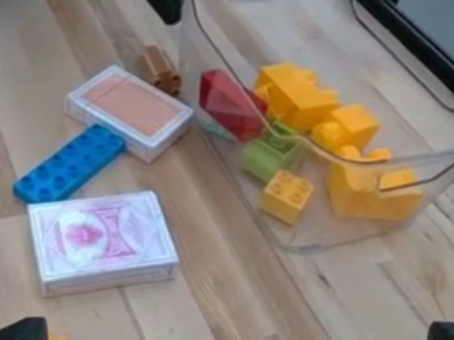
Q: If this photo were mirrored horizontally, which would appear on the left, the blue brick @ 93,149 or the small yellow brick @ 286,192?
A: The small yellow brick.
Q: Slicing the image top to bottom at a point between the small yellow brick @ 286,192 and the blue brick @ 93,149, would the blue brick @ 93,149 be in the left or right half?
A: Left.
